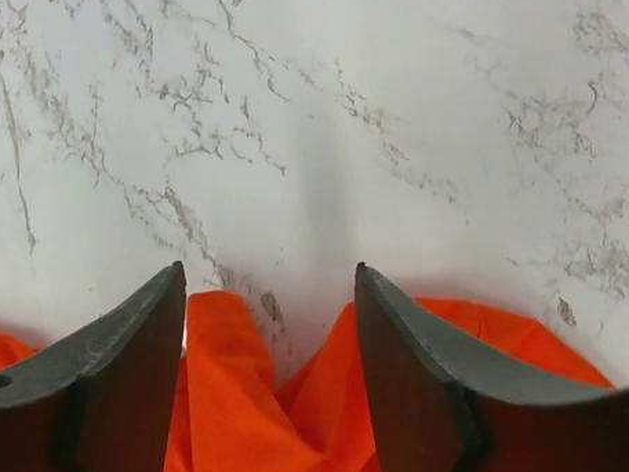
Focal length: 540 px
### Which has more distance from the camera: the spot at pixel (x=69, y=461) or the spot at pixel (x=218, y=112)?
Options: the spot at pixel (x=69, y=461) | the spot at pixel (x=218, y=112)
the spot at pixel (x=218, y=112)

### Give the depth of the spot at pixel (x=542, y=377) relative to the camera.
Options: 16.0 centimetres | 22.7 centimetres | 8.0 centimetres | 11.3 centimetres
8.0 centimetres

### What's the difference between how far the spot at pixel (x=160, y=158) is and how far the spot at pixel (x=171, y=358) is from the camera?
Options: 13.1 centimetres | 23.6 centimetres
13.1 centimetres

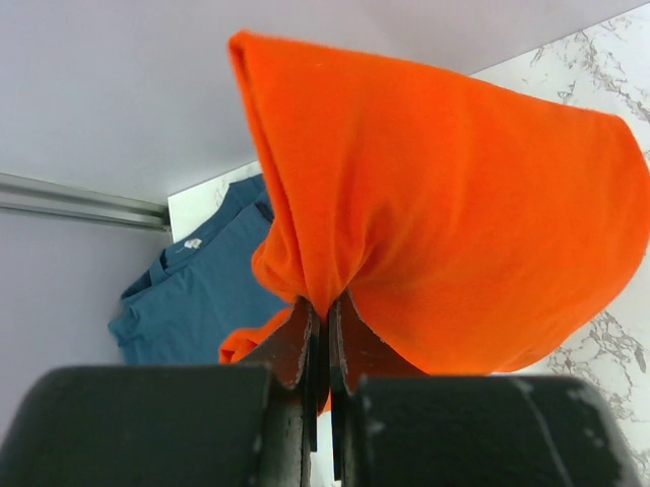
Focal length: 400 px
### Which has more distance from the camera: the spot at pixel (x=441, y=123) or the spot at pixel (x=415, y=19)?
Options: the spot at pixel (x=415, y=19) | the spot at pixel (x=441, y=123)
the spot at pixel (x=415, y=19)

### Give the depth of the spot at pixel (x=480, y=167) relative to the camera.
Options: 16.1 centimetres | 7.9 centimetres
16.1 centimetres

### What's the difference between how far the spot at pixel (x=89, y=157) is and how far the spot at pixel (x=629, y=379) is from the camera?
Options: 7.8 centimetres | 12.8 centimetres
7.8 centimetres

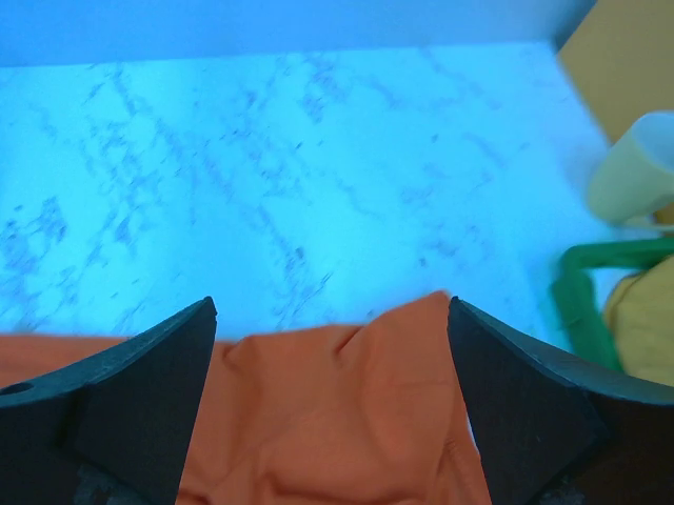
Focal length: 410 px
### Which has more distance from the camera: the spot at pixel (x=405, y=124) or the spot at pixel (x=91, y=484)?
Options: the spot at pixel (x=405, y=124) | the spot at pixel (x=91, y=484)
the spot at pixel (x=405, y=124)

### Give the depth of the spot at pixel (x=377, y=475) relative to the camera.
Options: 45.6 centimetres | 21.6 centimetres | 31.4 centimetres | 66.3 centimetres
31.4 centimetres

### What's the difference between how far the spot at pixel (x=236, y=280) is and how far the spot at pixel (x=323, y=461) is from the camera?
Options: 9.8 centimetres | 3.8 centimetres | 6.1 centimetres | 15.7 centimetres
9.8 centimetres

